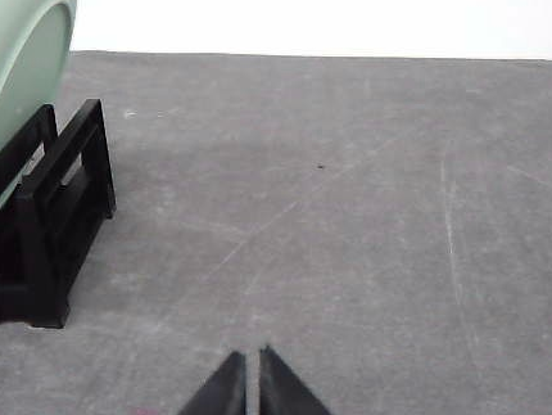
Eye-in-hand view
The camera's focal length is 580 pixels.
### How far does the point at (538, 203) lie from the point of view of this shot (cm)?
Around 42cm

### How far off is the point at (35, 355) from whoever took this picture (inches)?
Around 11in

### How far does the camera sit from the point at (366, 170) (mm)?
Around 451mm

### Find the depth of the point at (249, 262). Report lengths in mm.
Around 344mm

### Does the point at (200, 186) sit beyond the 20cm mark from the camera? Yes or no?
Yes

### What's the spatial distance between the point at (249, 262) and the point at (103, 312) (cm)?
Around 9cm

